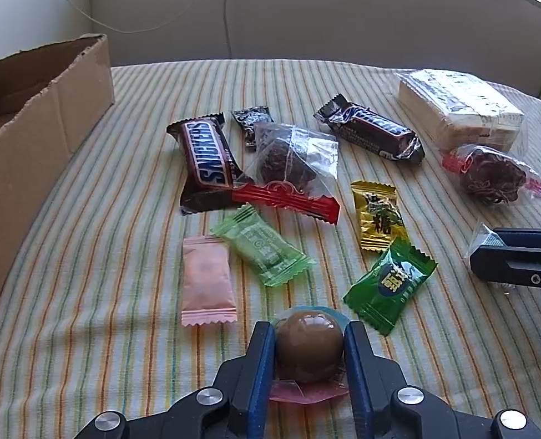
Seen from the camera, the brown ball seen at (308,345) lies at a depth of eleven centimetres.
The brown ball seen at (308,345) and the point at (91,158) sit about nineteen centimetres from each other.
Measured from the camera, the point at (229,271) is fourteen centimetres away.
